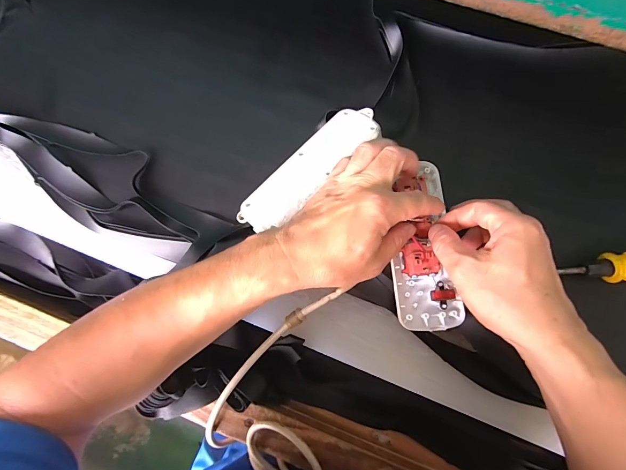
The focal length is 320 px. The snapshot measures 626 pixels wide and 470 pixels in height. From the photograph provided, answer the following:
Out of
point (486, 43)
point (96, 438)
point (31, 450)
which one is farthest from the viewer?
point (96, 438)

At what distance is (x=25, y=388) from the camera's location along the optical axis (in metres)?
0.206

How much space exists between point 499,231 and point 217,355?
0.925ft

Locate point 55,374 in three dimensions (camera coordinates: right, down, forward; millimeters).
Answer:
(-156, 85, 205)

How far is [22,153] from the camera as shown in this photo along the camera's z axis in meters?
0.353

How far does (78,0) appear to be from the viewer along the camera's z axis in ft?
1.321

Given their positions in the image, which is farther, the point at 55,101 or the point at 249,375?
the point at 55,101

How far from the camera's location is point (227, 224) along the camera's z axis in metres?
0.316

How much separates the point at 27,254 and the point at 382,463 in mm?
440

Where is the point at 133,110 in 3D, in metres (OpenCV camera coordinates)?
(-0.209, -0.146, 0.380)

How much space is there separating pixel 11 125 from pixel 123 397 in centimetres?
32.3

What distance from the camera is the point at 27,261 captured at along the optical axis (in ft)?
1.228

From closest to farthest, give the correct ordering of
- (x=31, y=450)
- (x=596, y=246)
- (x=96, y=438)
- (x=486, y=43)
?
1. (x=31, y=450)
2. (x=596, y=246)
3. (x=486, y=43)
4. (x=96, y=438)

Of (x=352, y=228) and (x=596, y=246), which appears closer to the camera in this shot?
(x=352, y=228)

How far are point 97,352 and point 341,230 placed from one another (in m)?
0.176

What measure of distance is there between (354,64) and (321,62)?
0.129 ft

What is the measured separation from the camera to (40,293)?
370mm

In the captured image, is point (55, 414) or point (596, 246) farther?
point (596, 246)

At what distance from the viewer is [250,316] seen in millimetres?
329

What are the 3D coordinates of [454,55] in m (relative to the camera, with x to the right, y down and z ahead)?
(0.164, -0.207, 0.350)

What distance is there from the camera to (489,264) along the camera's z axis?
0.216 metres

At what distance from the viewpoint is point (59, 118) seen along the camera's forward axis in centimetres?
36.6

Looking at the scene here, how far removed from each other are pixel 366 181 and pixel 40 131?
0.358 m
